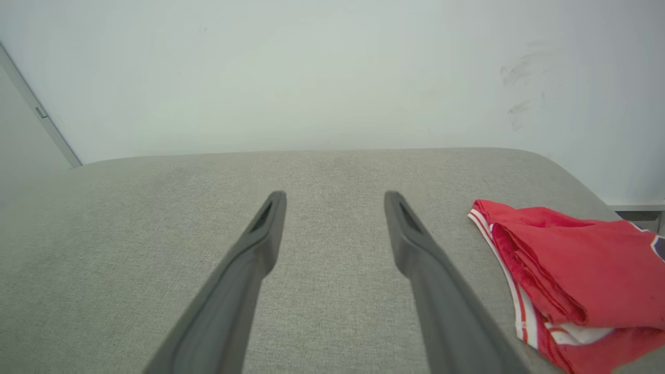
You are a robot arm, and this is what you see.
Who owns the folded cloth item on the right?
Can't tell from the photo.
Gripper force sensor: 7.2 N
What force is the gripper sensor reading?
7.2 N
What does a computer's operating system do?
It manages the hardware and lets other programs run.
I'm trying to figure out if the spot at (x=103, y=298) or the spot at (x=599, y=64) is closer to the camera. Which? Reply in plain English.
I'd say the spot at (x=103, y=298).
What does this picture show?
A two-fingered gripper is over a grey fabric-like surface with a folded red cloth item with white trim on the right, in front of a pale wall.
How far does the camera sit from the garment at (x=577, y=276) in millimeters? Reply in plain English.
Around 204 mm.
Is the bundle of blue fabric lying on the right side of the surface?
It's on the right, but it's red.
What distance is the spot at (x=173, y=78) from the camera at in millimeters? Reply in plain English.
Roughly 680 mm from the viewpoint.
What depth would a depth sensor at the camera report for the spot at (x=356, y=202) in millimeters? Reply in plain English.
About 361 mm.
